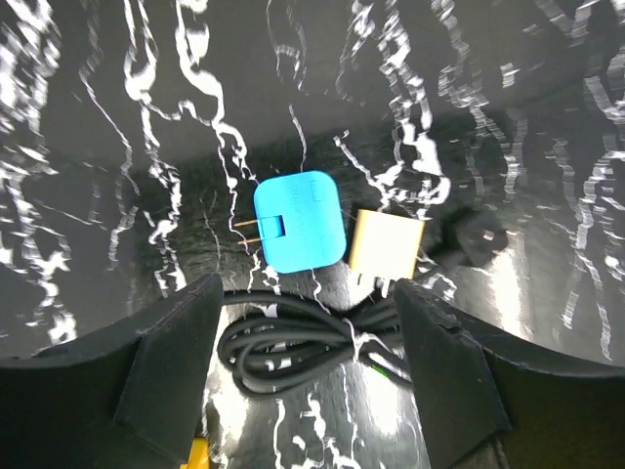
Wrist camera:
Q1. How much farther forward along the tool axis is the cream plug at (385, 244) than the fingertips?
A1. Around 7.9 centimeters.

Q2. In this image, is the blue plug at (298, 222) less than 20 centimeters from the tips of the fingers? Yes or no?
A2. Yes.

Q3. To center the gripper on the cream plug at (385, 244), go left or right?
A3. Right.

